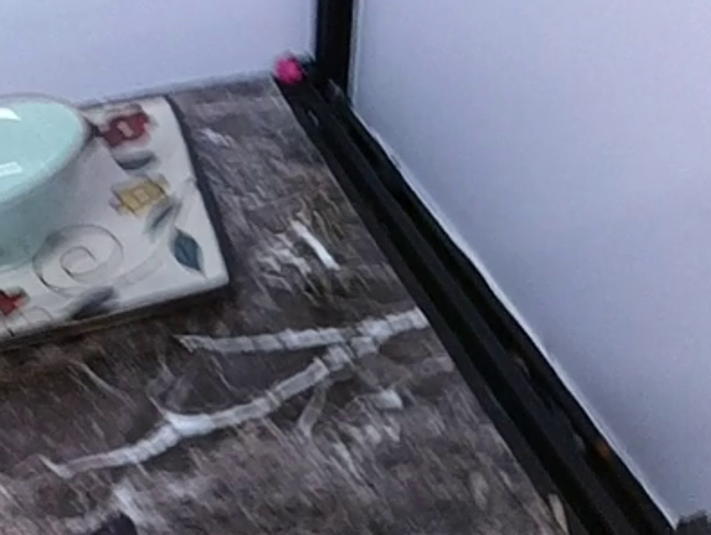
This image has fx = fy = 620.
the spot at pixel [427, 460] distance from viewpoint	0.24 m
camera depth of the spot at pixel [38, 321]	0.27 m
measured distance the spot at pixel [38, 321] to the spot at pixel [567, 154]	0.27 m
